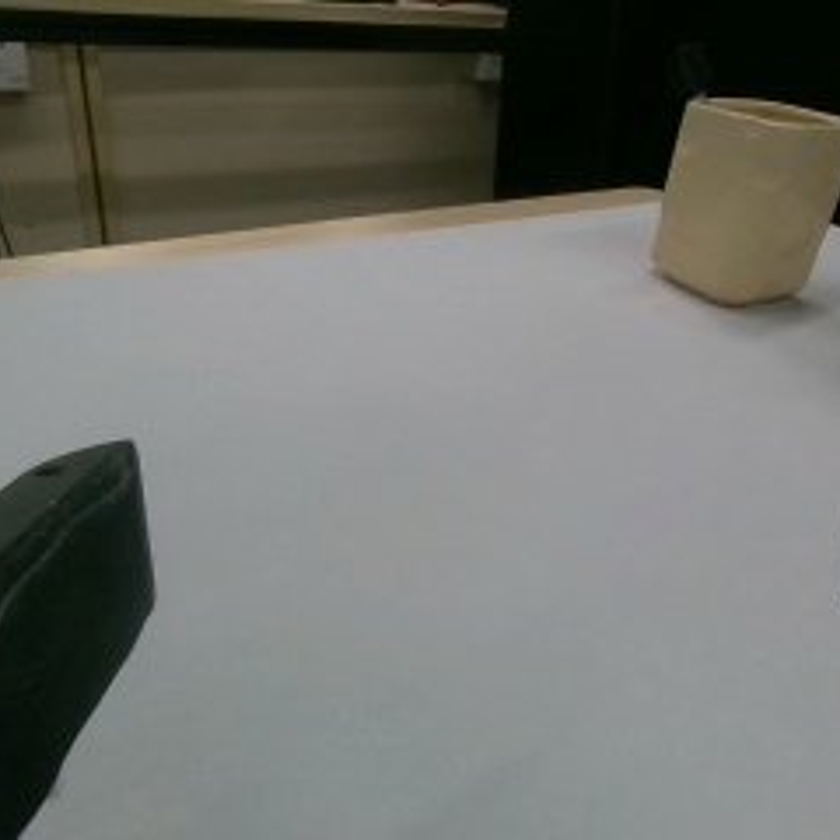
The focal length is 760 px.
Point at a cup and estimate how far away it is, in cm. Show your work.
Position in the image: (761, 162)
Edges: (670, 179), (828, 223)
Span in the image = √((828 − 670)² + (223 − 179)²) = 164 px
Physical span ≈ 9.7 cm
Distance from the camera = focal length × physical span / span in the image = 760 × 9.7 / 164 = 45.0 cm
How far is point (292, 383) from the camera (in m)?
0.341
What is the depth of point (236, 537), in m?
0.250
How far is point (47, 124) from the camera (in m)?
1.329
